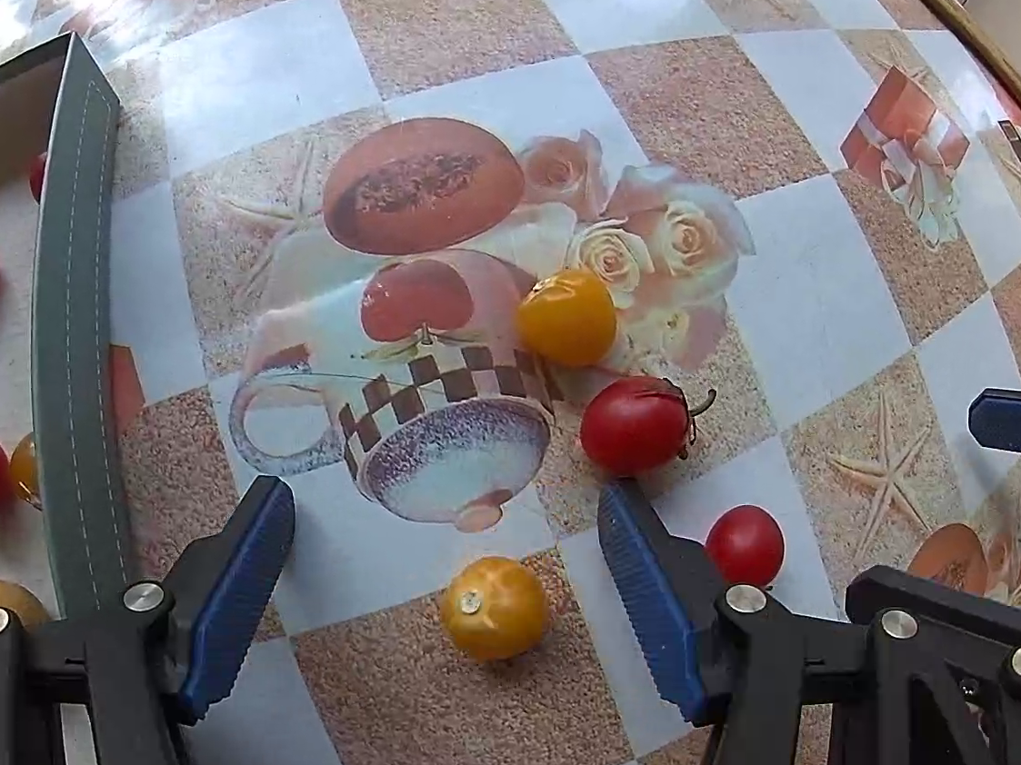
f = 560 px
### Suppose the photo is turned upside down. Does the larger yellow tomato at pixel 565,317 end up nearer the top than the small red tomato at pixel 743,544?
no

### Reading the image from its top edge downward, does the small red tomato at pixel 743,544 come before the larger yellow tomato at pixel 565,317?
no

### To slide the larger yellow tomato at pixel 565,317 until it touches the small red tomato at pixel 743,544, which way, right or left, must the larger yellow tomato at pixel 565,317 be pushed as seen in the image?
right

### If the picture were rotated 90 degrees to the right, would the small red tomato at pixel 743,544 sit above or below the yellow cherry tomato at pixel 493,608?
below

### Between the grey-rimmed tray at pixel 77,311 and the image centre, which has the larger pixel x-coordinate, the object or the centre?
the centre

